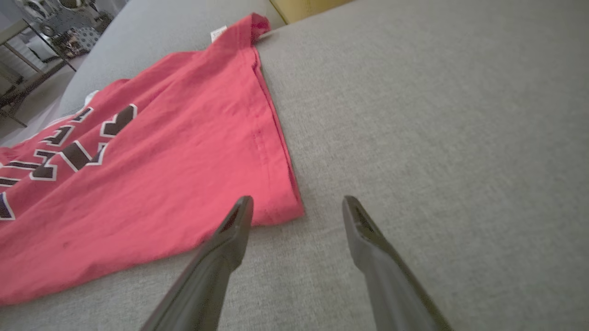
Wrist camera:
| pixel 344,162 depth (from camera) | 0.157 meters |
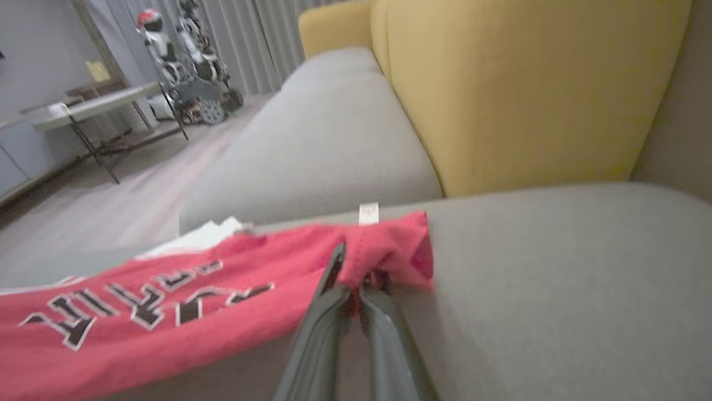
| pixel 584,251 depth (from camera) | 0.296 meters |
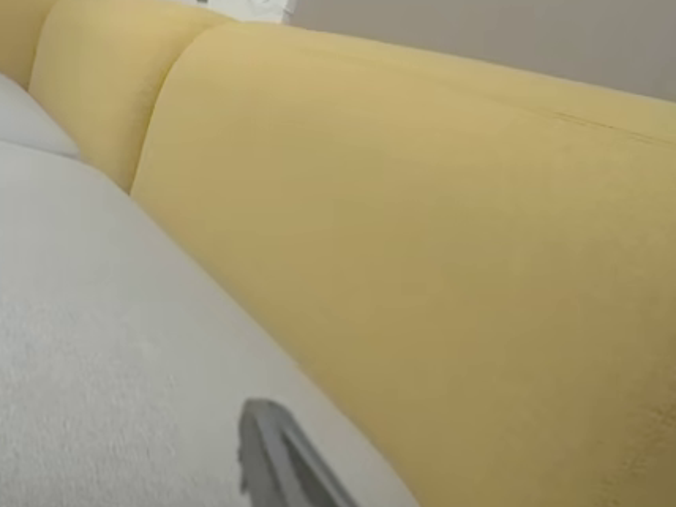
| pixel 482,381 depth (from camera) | 0.704 meters |
